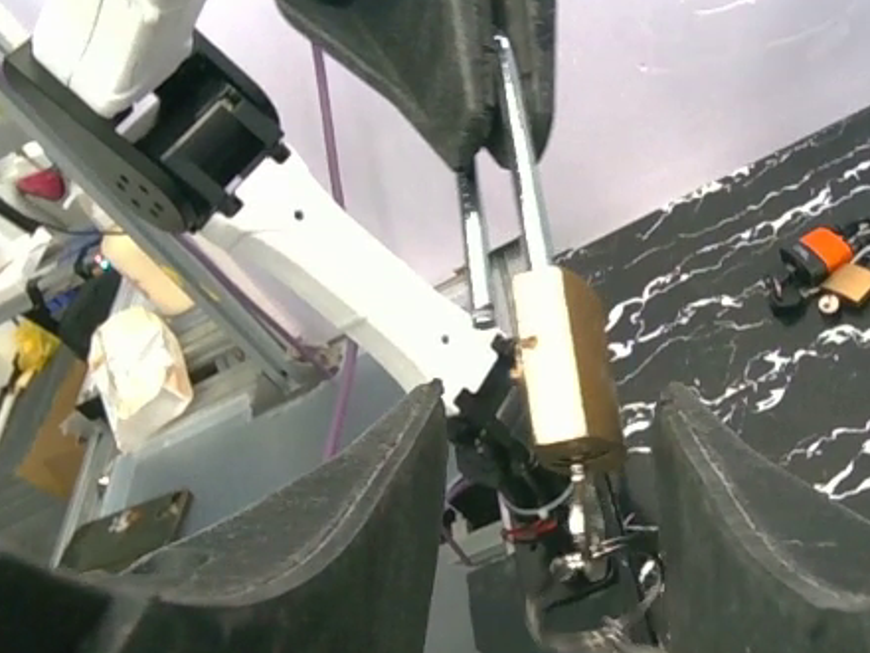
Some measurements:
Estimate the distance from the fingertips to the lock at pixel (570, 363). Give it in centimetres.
3 cm
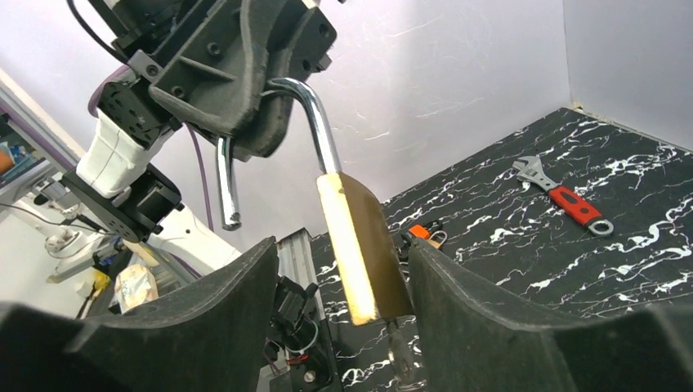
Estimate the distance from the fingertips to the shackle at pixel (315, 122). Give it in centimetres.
5 cm
